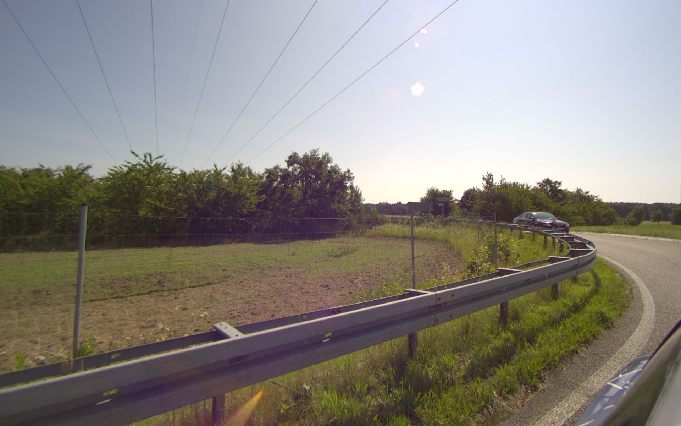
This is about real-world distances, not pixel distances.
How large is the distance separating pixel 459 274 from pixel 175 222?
20195 mm

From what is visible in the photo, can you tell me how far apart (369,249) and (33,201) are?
2012cm

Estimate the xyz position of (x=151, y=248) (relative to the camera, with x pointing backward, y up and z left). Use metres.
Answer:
(-20.87, -2.25, 10.96)

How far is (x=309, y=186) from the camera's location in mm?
30561

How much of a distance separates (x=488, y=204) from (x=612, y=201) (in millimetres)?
35051

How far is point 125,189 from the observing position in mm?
23475

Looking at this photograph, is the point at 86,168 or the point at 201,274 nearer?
the point at 201,274

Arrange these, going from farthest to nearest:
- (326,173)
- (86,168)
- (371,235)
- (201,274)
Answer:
1. (326,173)
2. (371,235)
3. (86,168)
4. (201,274)

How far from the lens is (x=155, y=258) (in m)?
16.9

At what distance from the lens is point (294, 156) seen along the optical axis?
3152 centimetres

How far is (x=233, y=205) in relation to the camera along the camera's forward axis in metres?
27.2

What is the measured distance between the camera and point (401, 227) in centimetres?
3138

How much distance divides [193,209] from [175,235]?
2156 mm

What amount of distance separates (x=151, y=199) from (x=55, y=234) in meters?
7.69

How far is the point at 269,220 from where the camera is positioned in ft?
105

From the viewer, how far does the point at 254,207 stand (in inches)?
1275

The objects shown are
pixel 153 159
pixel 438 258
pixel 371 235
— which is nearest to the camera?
pixel 438 258

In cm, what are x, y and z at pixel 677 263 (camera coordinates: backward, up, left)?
(-996, -148, -967)

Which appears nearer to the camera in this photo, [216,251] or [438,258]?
[438,258]

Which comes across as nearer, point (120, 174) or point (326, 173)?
point (120, 174)

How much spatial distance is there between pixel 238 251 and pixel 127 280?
26.6ft

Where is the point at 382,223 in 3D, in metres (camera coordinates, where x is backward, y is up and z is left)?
(-34.67, -1.38, -4.64)

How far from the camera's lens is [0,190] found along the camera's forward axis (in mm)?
20803
